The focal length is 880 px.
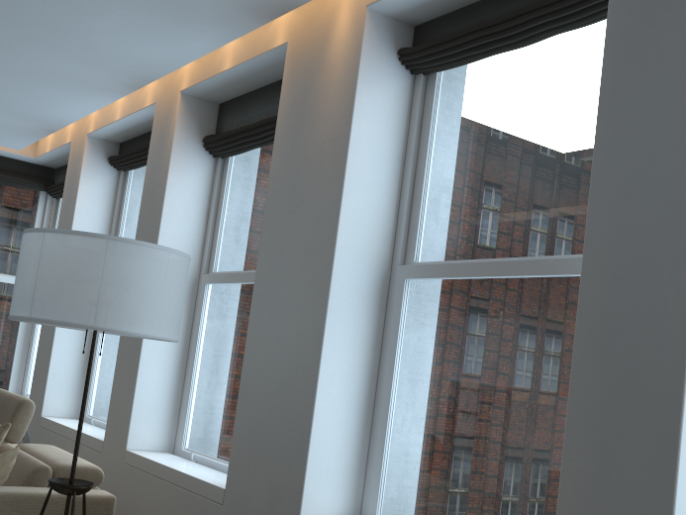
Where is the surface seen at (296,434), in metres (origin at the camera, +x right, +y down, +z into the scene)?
(-0.21, 0.79, 3.90)

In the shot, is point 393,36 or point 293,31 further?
point 293,31

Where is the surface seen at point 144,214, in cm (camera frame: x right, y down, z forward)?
(-134, -29, 589)

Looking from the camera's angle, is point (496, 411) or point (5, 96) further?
point (5, 96)

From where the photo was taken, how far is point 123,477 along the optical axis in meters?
5.39

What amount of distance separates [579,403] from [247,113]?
3.42 m

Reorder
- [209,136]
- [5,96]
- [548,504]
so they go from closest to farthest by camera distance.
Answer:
[548,504]
[209,136]
[5,96]

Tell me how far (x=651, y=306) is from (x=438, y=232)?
151 cm

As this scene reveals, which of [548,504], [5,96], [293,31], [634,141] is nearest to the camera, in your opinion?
[634,141]

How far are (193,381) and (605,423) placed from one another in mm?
3483

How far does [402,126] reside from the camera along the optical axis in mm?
4168

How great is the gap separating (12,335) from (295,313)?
5.50m

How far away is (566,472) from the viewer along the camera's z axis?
2.66 metres

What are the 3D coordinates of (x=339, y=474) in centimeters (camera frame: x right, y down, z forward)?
(-2, 97, 389)

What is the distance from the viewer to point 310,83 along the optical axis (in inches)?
172

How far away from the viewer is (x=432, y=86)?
4.16 metres

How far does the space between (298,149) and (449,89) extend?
800 millimetres

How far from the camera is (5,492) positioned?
3945 mm

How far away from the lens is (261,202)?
5.35 m

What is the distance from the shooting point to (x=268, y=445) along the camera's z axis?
4.07 metres

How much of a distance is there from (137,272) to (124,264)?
0.06 meters

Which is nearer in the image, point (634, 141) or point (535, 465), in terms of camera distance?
point (634, 141)

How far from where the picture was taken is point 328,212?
4.02m
